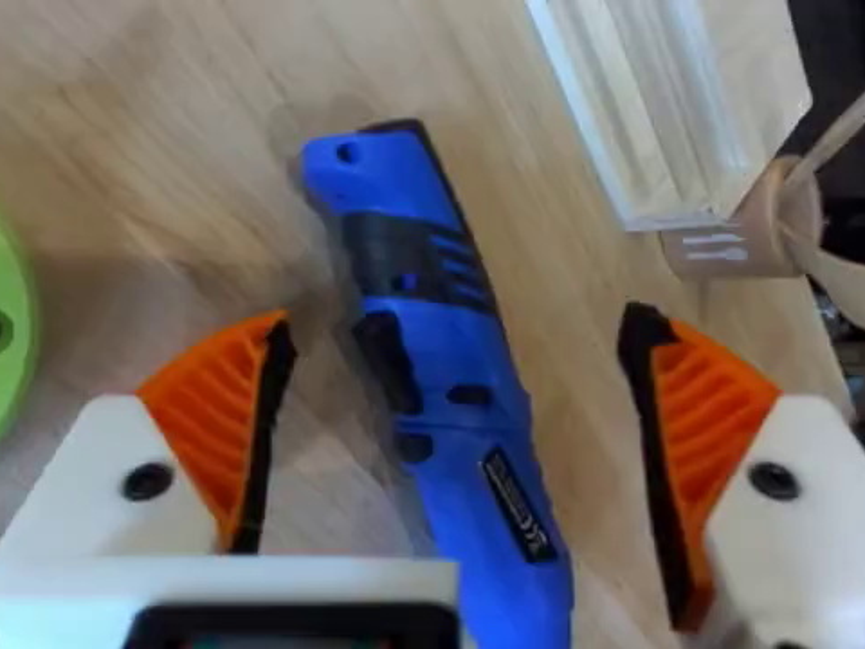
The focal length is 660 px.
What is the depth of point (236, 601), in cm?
9.3
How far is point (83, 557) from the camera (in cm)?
10.2
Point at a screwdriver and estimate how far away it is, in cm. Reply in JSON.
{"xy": [429, 381], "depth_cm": 20.3}
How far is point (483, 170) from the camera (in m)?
0.27
